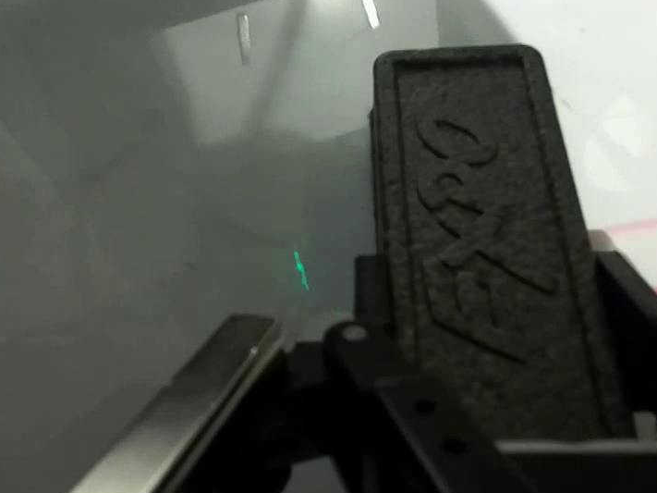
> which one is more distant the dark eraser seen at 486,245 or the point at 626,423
the dark eraser seen at 486,245
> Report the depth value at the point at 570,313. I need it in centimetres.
16 centimetres
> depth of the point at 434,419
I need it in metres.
0.09 metres
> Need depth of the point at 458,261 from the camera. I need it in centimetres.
16 centimetres
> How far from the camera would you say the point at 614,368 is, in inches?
6 inches
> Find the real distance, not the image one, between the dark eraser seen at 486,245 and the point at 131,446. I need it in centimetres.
10 centimetres
